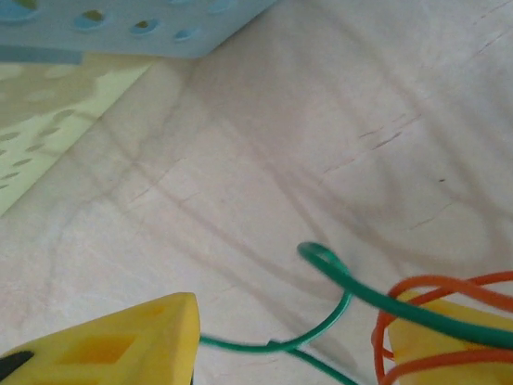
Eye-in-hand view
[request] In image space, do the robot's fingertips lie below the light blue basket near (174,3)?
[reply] Yes.
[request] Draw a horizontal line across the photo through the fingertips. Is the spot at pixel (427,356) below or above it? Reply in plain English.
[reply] In the photo, the spot at pixel (427,356) is below the fingertips.
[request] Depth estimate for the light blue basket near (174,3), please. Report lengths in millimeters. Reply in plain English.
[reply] The camera depth at the light blue basket is 86mm.
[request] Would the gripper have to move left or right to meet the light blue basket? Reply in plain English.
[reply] Relative to the end effector, the light blue basket falls on the left.
